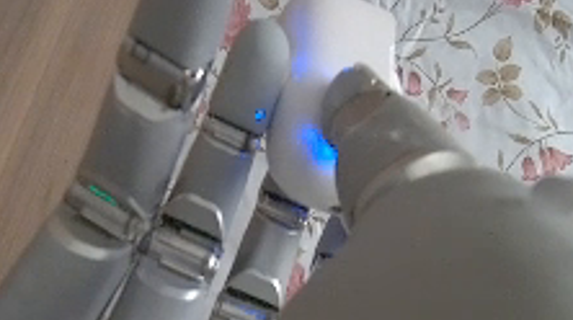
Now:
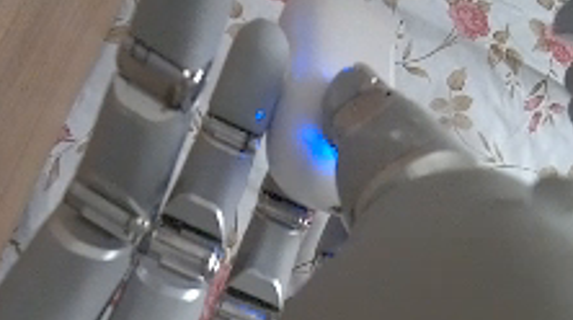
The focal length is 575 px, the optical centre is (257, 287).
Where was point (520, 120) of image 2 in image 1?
[572, 84]
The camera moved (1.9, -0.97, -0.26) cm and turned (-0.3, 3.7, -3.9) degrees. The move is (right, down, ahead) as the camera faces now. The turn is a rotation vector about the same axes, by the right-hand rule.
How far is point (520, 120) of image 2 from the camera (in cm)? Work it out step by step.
Same point in image 1: (572, 84)
Lens distortion: small, but non-square pixels can throw off triangulation
Estimated depth ~ 63.1 cm
